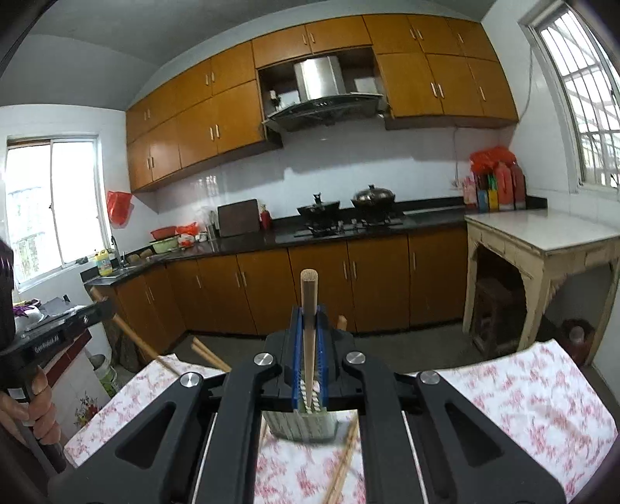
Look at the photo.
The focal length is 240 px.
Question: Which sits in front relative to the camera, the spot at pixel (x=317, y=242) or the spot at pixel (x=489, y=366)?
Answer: The spot at pixel (x=489, y=366).

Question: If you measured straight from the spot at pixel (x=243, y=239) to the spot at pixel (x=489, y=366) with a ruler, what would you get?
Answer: 1.85m.

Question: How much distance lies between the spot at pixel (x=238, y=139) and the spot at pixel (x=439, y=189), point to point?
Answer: 1.65m.

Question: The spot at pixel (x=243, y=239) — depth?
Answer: 1.92m.

